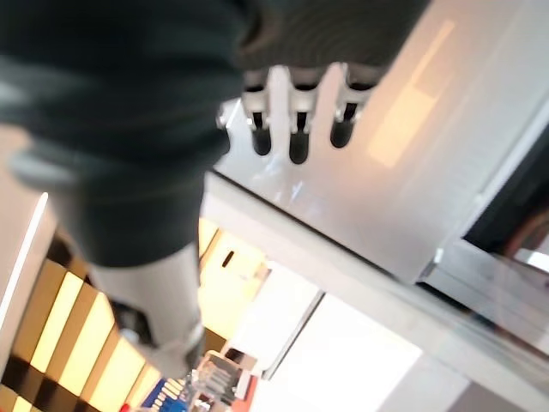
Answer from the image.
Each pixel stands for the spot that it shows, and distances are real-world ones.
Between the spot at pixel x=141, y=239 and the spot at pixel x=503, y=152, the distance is 11.0 inches.
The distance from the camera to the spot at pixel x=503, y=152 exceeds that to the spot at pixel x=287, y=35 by 6.1 inches.
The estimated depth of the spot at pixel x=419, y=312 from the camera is 6.2 inches.
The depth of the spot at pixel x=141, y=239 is 2.3 inches.
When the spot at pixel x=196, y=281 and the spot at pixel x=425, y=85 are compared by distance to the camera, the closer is the spot at pixel x=196, y=281.
